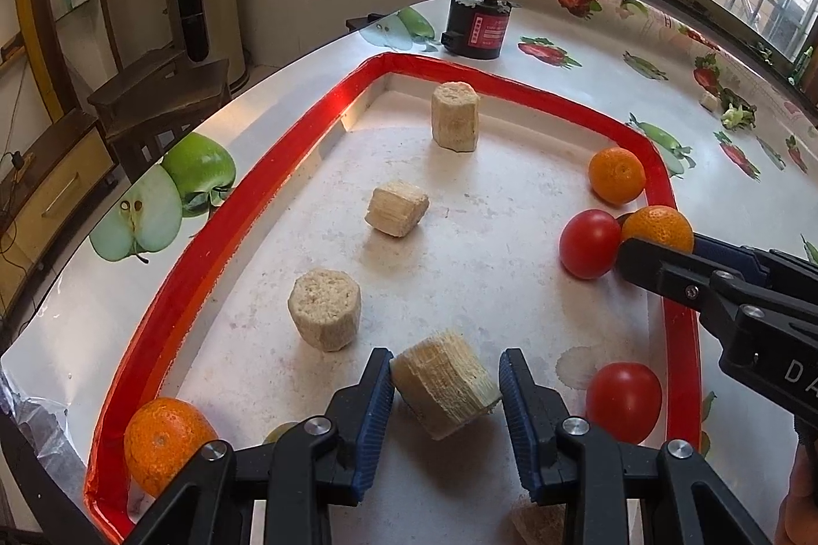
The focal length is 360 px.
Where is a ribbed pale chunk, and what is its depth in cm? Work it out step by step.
Position in the image: (445, 385)
Edges: (417, 343), (471, 421)
Size in pixels = sqrt((471 - 417)^2 + (421 - 343)^2) = 95 px
Actual size ≈ 3.0 cm
Distance = focal length * actual size / size in pixels = 360 * 3.0 / 95 = 11.4 cm
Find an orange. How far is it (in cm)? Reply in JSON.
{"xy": [165, 443], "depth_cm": 7.2}
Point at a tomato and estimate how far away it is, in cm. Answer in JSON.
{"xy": [623, 399], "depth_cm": 11.1}
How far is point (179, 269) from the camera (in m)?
0.105
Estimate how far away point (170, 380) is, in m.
0.102
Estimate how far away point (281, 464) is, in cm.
6.2
